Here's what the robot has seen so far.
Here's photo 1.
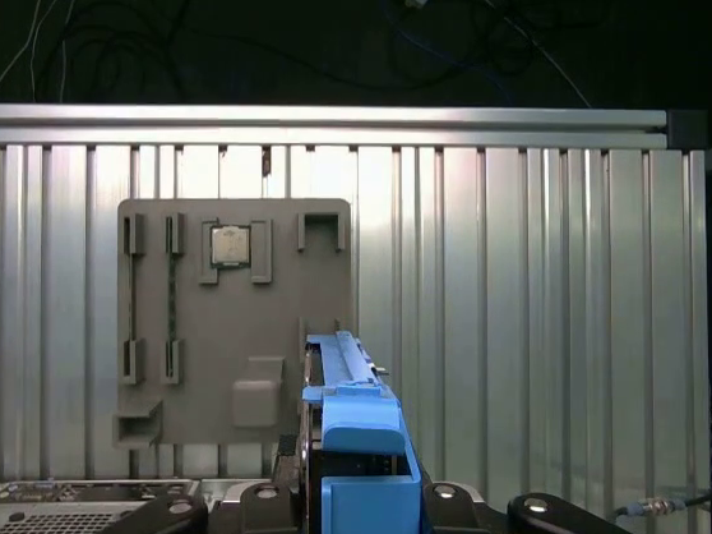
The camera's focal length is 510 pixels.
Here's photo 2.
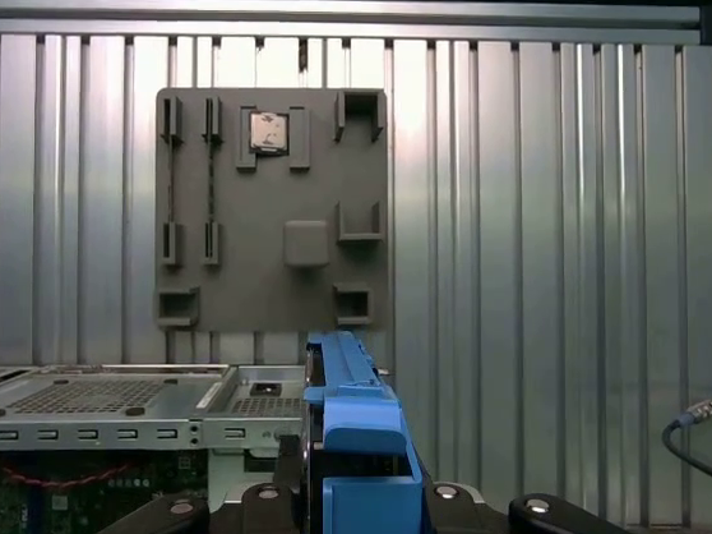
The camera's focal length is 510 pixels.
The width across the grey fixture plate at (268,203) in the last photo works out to 20.3 cm.
